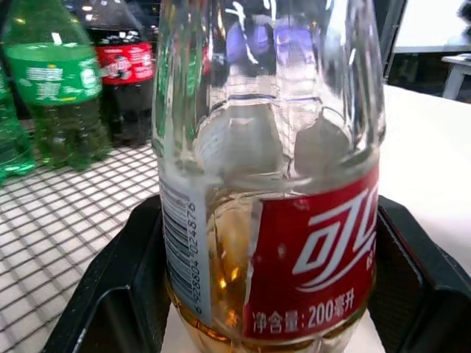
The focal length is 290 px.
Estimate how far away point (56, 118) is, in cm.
23.1
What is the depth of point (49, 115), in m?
0.229
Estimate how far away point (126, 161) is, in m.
0.285
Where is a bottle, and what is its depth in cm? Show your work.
Position in the image: (51, 56)
Opposite edges: (20, 94), (98, 67)
Span in pixels = √((98 - 20)² + (94 - 67)²) = 83 px
Physical span ≈ 6.2 cm
Distance from the camera = focal length × physical span / span in pixels = 290 × 6.2 / 83 = 21.7 cm
